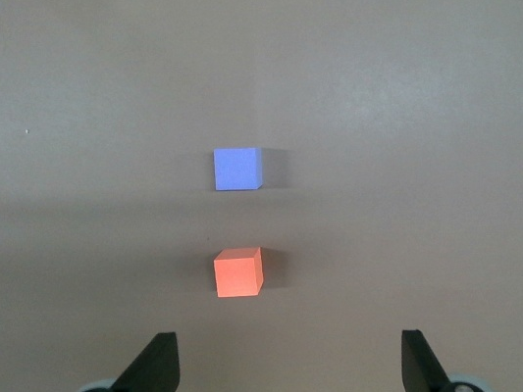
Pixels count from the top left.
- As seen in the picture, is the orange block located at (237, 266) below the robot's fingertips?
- No
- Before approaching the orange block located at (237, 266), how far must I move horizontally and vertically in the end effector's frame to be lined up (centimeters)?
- Left by 10cm / down by 9cm
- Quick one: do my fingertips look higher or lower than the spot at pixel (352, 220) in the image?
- Lower
